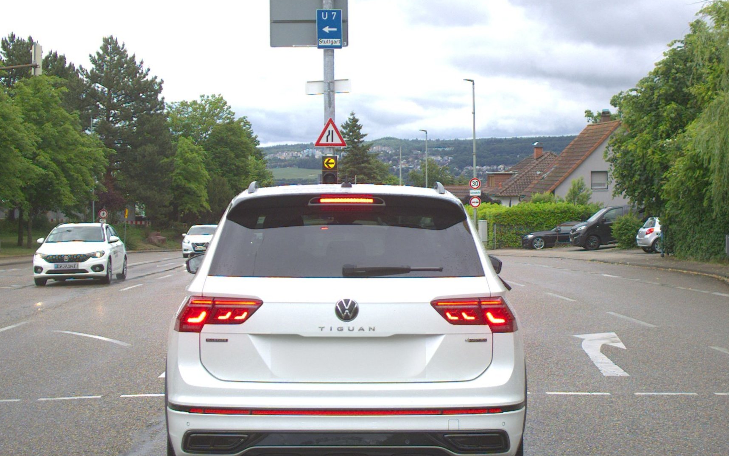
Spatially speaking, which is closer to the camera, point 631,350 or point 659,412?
point 659,412

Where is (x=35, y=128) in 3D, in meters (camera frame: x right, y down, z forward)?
(-15.21, -4.56, 67.38)

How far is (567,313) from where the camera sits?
22.0 metres

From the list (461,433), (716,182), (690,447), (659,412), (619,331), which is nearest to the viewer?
(461,433)

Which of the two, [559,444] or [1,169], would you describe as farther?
[1,169]

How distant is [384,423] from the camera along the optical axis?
6.62 m

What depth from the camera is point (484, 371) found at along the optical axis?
266 inches

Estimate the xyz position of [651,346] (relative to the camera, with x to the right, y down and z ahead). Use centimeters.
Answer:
(336, 138, 1695)

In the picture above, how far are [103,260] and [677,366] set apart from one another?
21986mm

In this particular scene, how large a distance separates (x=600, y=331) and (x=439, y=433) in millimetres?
12333

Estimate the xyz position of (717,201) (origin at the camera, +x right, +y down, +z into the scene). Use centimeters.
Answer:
(1060, -80, 4355)

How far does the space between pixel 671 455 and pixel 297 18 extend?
2882cm

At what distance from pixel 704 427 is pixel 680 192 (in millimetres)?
35400

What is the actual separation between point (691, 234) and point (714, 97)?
7280 millimetres

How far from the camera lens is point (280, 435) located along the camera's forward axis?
6.66 m

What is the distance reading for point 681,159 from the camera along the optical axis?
4800cm

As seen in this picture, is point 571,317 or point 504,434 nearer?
point 504,434

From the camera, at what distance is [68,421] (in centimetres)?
1071

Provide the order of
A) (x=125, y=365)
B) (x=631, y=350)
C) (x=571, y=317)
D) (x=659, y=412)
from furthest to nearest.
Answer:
(x=571, y=317) → (x=631, y=350) → (x=125, y=365) → (x=659, y=412)

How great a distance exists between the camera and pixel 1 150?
219 feet

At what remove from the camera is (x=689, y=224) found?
158ft

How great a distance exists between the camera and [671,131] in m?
48.7

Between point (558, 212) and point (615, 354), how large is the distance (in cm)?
5750
